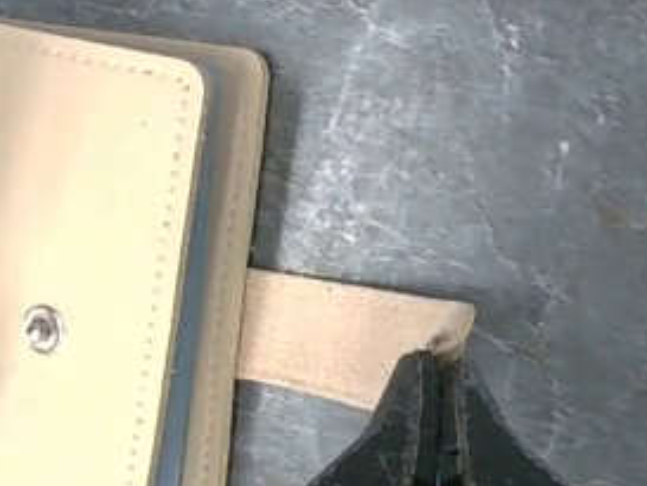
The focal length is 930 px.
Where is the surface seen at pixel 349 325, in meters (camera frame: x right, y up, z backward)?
(0.005, -0.016, -0.175)

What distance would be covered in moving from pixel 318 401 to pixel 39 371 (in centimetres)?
5.2

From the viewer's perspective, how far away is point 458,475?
95mm

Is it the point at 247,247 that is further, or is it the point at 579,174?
the point at 247,247

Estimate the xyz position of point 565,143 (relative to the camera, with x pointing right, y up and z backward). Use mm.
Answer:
(42, 17, -159)

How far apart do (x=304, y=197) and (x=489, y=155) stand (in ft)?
0.119

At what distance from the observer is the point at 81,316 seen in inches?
6.83

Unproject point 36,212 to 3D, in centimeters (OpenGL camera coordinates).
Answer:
(-5.2, 0.5, -17.8)

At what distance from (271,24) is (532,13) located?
49 mm

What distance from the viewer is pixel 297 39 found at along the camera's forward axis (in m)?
0.175

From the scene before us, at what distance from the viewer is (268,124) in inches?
7.03

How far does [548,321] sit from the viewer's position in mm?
163

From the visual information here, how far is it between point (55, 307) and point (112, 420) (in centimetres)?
2.3

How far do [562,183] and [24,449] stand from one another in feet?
0.368

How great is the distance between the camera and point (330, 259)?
177 millimetres

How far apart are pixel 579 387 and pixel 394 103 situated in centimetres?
6.1

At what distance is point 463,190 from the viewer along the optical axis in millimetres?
166

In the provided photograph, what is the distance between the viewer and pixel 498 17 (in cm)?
16.1

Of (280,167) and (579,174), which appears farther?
(280,167)

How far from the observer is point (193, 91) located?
0.162 m
